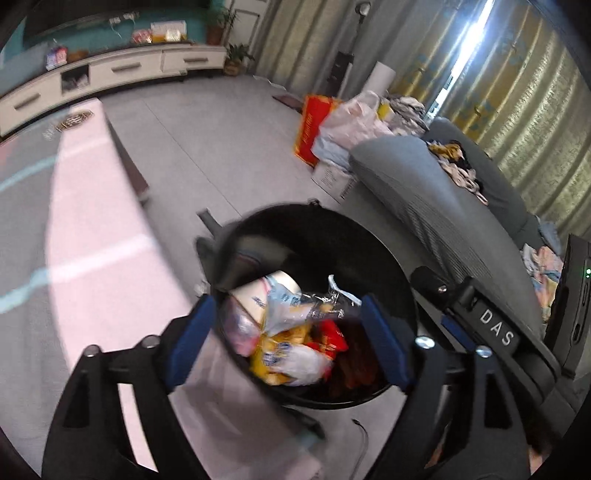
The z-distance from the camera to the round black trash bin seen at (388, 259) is 265 millimeters.
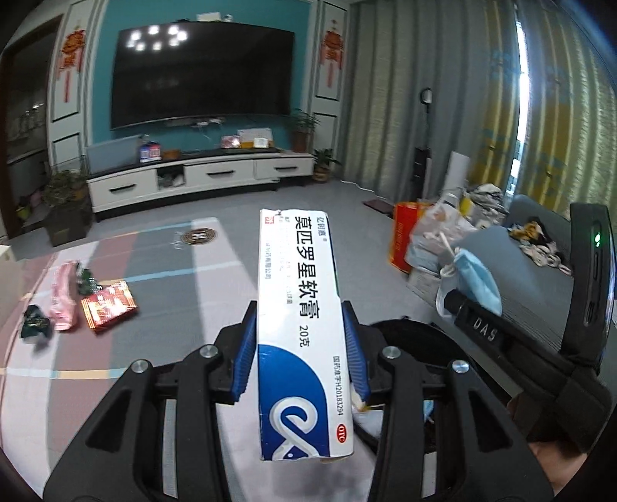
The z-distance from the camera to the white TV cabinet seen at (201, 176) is 1751 millimeters.
